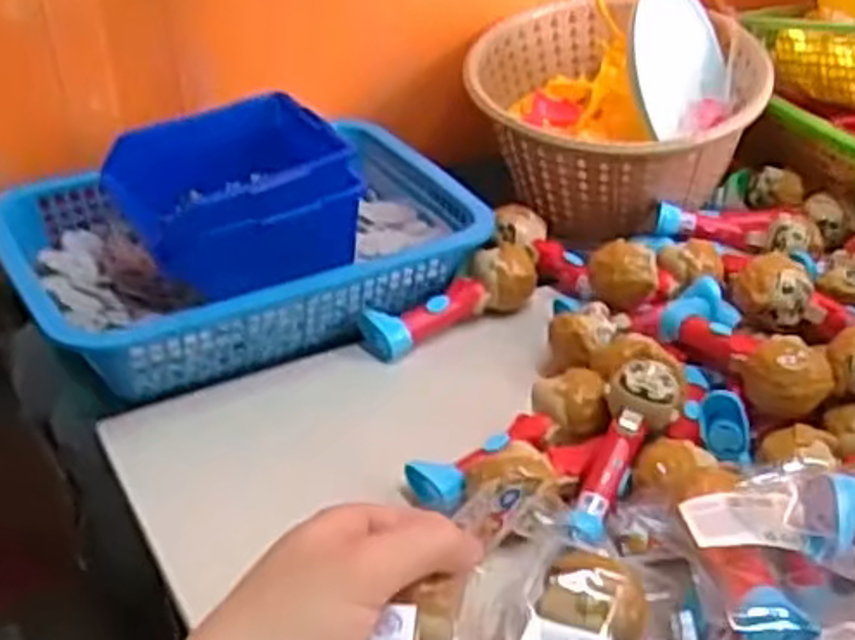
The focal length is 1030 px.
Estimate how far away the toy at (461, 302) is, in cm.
69.0
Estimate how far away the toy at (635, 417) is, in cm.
55.0
